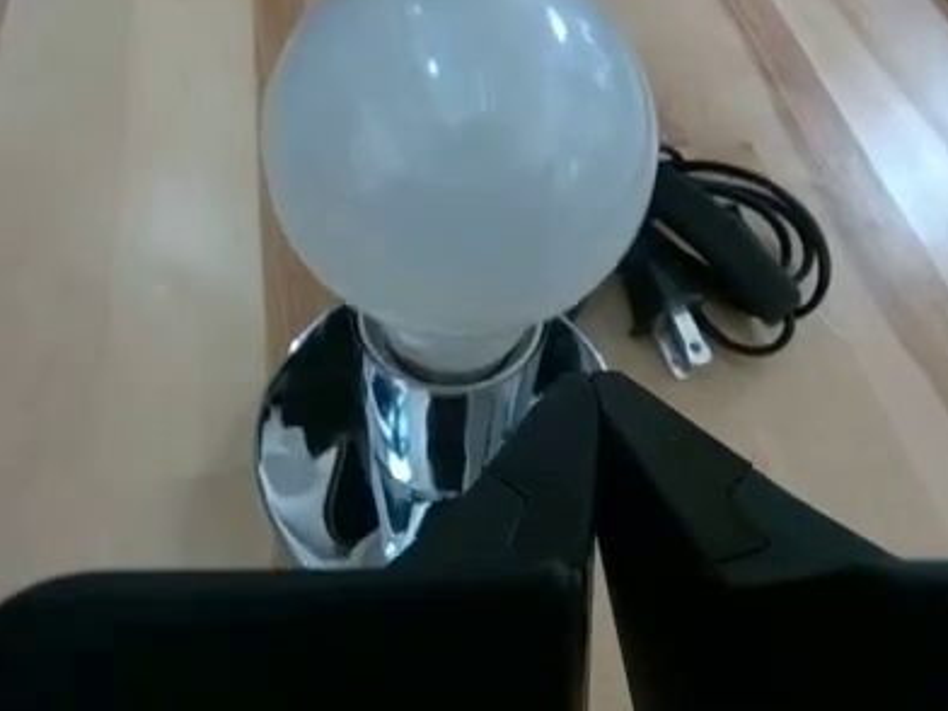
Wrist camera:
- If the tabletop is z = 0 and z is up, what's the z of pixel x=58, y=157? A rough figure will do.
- ~0 inches.
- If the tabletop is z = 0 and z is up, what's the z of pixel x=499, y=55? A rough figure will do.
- ~6 inches.
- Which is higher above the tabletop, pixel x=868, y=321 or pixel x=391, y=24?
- Pixel x=391, y=24.
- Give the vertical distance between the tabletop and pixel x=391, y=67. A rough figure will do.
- ~6 inches.
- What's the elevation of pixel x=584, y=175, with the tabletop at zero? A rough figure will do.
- ~5 inches.
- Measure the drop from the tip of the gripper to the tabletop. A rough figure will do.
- ~5 inches.
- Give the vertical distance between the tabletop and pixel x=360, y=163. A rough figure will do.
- ~5 inches.
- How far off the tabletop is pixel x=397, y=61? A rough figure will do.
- ~6 inches.
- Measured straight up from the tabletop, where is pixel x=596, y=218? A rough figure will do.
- ~5 inches.
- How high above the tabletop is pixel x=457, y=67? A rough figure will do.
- ~6 inches.
